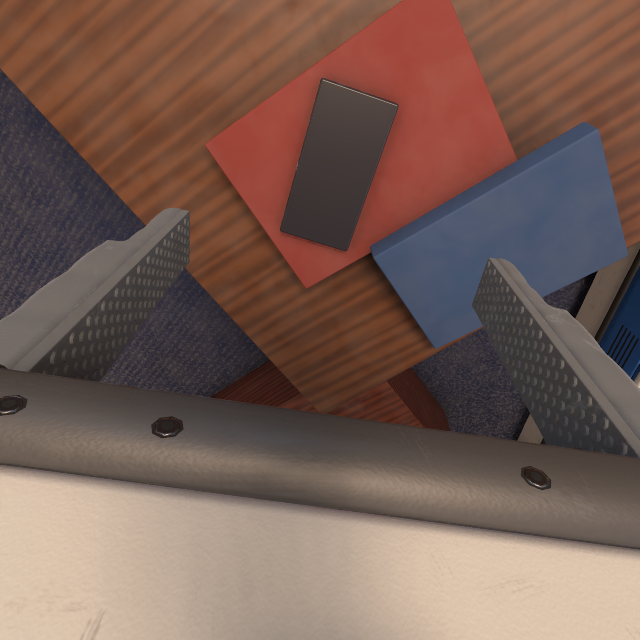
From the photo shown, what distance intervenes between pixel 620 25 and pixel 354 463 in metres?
0.456

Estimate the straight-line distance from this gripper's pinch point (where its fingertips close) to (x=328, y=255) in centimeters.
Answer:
23.9

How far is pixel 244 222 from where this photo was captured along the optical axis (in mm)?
460

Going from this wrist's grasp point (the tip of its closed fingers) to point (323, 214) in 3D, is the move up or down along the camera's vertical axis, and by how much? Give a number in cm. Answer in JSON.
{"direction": "up", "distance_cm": 6.7}

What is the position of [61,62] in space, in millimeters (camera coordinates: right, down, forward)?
(-220, -219, 398)

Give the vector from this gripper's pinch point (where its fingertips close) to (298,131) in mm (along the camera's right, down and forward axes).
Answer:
(-25, -131, 185)

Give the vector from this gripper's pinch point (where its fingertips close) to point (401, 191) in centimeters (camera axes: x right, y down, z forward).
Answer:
(6.4, -8.6, 20.5)

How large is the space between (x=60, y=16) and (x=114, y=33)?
0.044 m

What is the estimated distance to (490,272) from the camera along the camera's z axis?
197 mm

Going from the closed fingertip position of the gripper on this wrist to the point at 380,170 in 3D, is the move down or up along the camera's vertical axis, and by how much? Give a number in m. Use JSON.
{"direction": "up", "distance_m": 0.102}

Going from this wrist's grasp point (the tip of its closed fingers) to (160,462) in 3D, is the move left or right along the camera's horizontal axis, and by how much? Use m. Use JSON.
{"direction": "left", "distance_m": 0.030}

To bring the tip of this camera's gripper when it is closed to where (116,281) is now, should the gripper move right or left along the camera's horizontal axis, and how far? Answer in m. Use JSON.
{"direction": "left", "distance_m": 0.065}

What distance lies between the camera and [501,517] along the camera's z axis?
0.067 meters

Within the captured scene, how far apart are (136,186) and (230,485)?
0.442m

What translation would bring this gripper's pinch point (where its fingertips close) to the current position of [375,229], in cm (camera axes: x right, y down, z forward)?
(4.4, -5.6, 22.3)

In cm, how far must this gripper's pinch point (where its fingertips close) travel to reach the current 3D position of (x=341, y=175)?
21.4

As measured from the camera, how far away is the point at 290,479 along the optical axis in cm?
6.7

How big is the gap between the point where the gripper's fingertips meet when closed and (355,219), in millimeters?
219

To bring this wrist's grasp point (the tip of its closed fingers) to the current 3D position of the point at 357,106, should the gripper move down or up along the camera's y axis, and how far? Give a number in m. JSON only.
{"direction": "up", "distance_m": 0.143}

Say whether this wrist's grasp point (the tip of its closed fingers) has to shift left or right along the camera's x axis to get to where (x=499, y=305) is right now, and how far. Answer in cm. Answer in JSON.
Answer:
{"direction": "right", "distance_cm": 6.3}
